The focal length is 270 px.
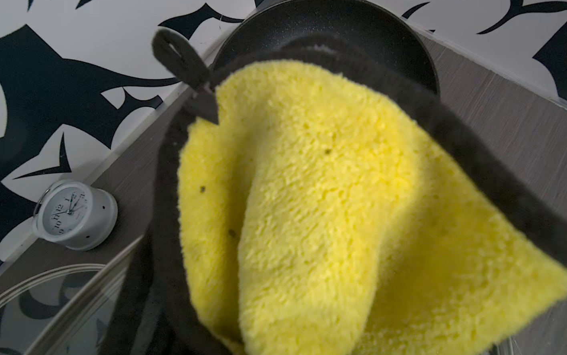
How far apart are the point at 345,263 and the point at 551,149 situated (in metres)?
0.511

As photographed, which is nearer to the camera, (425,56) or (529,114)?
(425,56)

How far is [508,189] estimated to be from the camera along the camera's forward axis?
0.185ft

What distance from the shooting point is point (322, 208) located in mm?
63

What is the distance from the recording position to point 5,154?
0.354m

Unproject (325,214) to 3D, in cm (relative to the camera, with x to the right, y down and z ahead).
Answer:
(1.0, 0.8, 6.3)

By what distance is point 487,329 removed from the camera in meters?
0.057

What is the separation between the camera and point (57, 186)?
0.391 m

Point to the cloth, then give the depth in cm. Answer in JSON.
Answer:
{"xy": [335, 232], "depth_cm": 6.2}

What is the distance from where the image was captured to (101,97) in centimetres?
41.5

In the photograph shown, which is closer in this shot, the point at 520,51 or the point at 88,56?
the point at 88,56

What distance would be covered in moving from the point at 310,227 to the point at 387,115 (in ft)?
0.104

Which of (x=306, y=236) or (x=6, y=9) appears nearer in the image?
(x=306, y=236)

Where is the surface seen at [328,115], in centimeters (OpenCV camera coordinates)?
(1.1, -1.4, 6.8)

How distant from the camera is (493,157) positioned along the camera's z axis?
0.059 m

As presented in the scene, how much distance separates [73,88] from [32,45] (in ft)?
0.202

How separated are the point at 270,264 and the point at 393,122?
0.044 metres

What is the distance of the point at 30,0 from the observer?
30.9 centimetres
